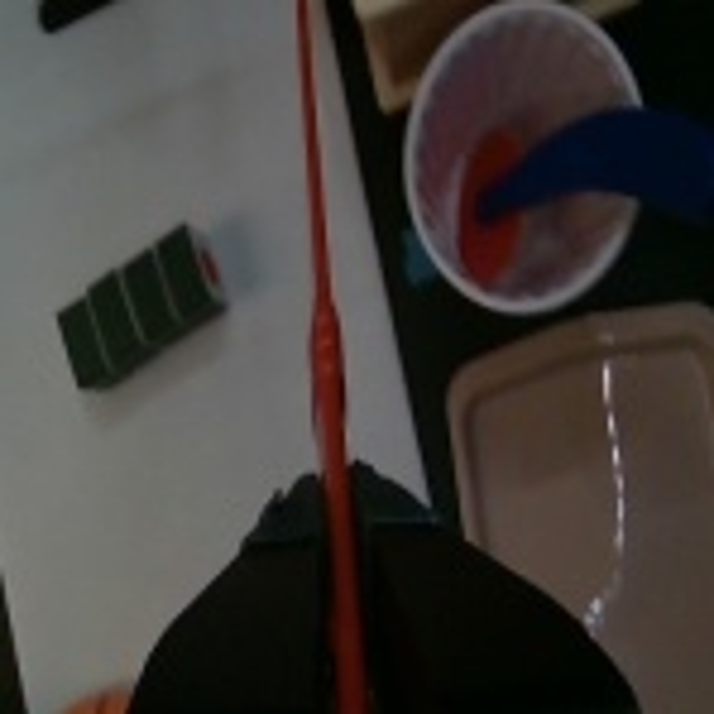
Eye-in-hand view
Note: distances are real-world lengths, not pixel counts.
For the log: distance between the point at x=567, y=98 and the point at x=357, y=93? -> 135 millimeters
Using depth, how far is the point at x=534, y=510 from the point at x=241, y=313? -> 192 millimeters
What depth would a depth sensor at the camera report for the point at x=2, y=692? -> 464 millimeters
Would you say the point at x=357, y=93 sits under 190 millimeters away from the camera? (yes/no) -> No
